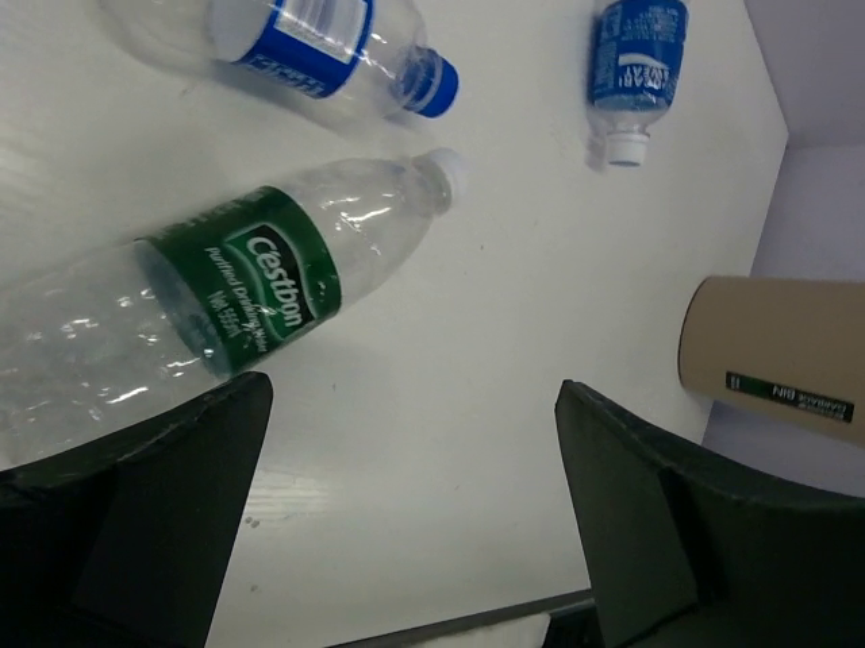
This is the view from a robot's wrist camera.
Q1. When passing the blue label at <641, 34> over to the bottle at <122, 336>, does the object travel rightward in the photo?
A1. no

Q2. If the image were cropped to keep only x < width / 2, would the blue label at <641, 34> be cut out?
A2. yes

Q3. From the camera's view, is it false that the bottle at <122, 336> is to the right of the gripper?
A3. yes

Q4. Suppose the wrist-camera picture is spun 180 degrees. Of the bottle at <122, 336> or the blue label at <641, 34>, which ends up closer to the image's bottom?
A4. the blue label

